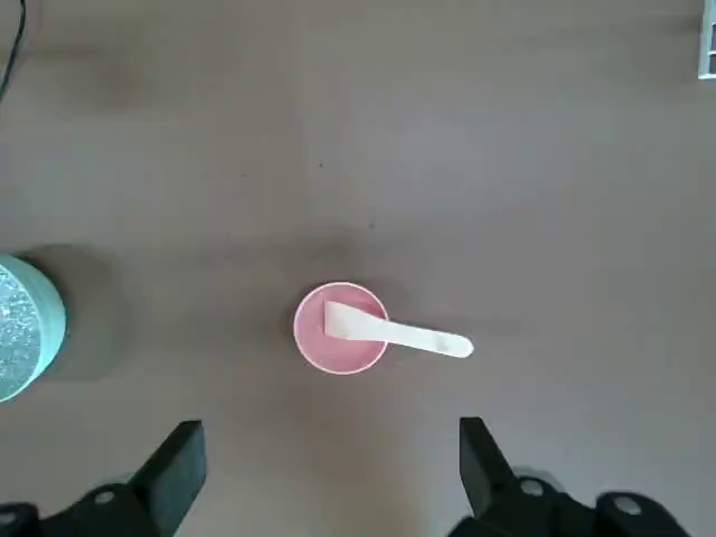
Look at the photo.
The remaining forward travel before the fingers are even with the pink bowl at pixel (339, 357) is 402 mm.
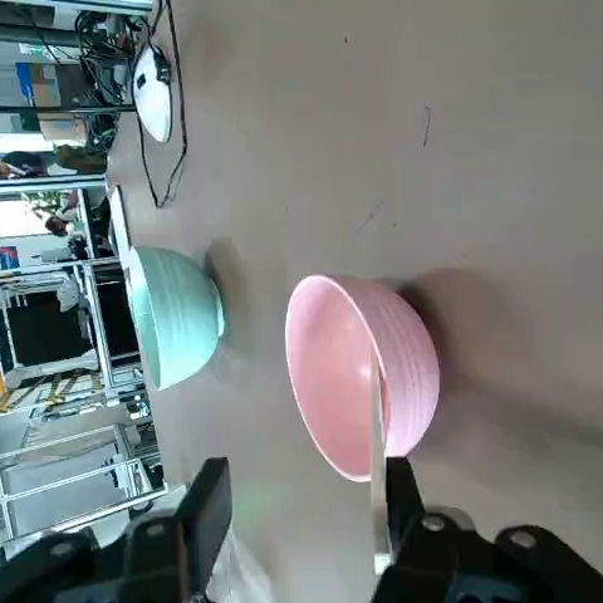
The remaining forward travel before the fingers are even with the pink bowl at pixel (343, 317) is 170 mm.
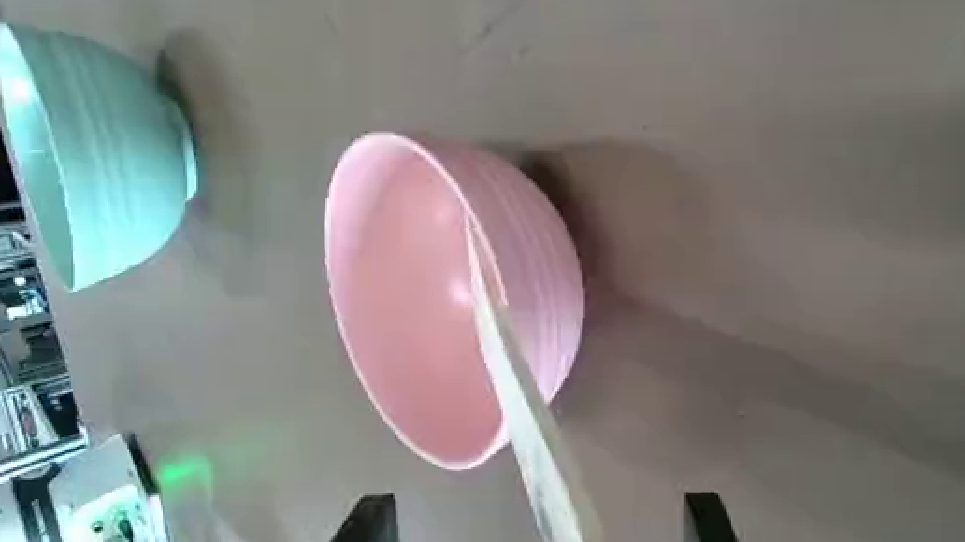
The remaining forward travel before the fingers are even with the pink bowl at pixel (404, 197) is 138 mm.
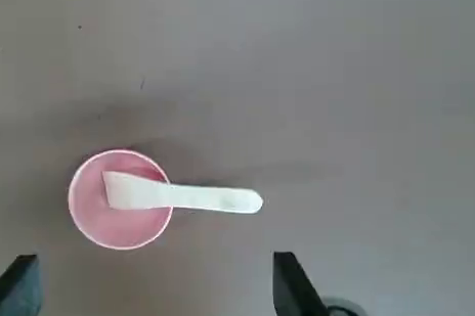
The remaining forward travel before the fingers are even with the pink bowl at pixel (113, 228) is 309 mm.
